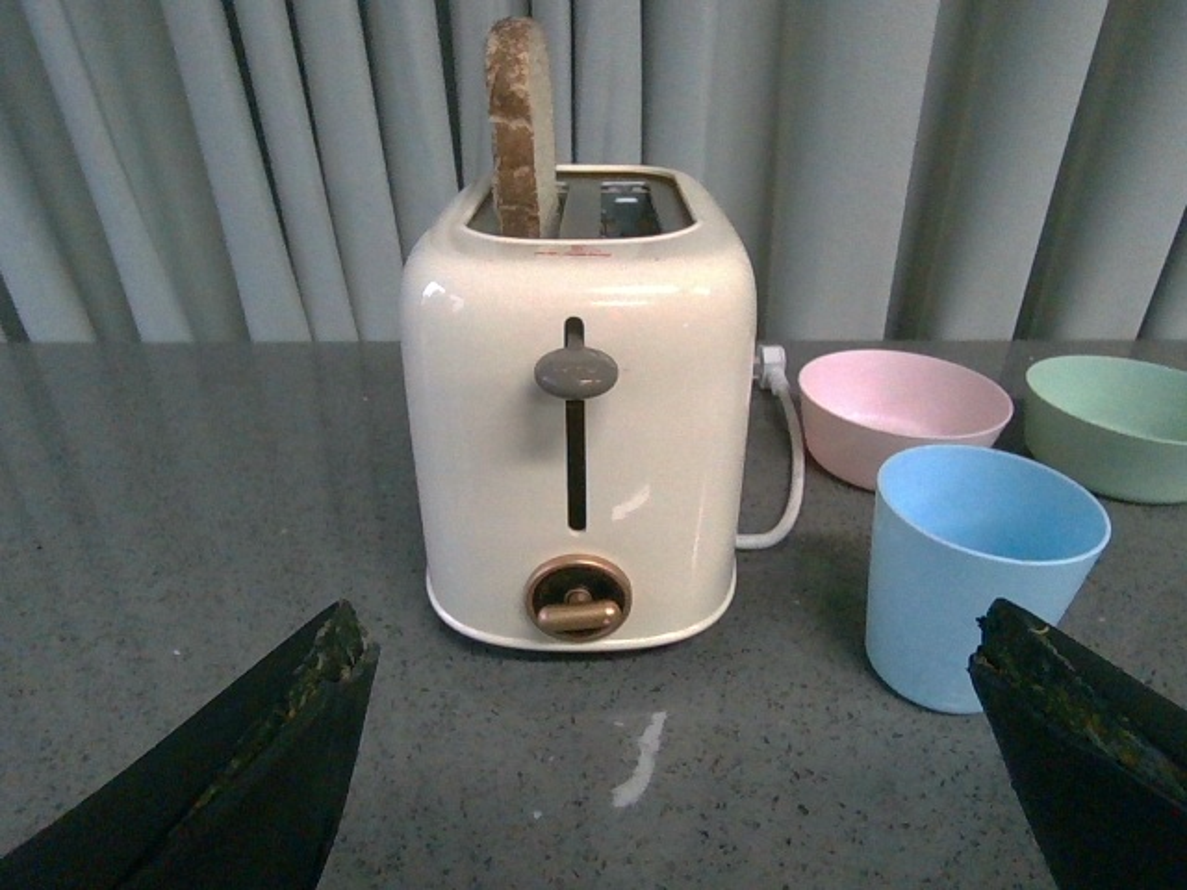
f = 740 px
[request] If the camera had to face away from the pink bowl @ (876, 403), which way would it rotate, right or left?
[reply] Left.
[request] To tow the pink bowl @ (876, 403) toward the nearer side edge of the picture, do you pull it right?
[reply] Yes.
[request] If the photo is trimmed a little at a time from the bottom, which of the blue cup or the cream toaster gets cut off first?
[reply] The blue cup.
[request] If the image were mirrored left-to-right, which side would the blue cup be on relative to the cream toaster, right or left?
[reply] Left.
[request] If the arm carries something sideways from the cream toaster to the blue cup, which direction does it move across the picture, left or right?
[reply] Right.
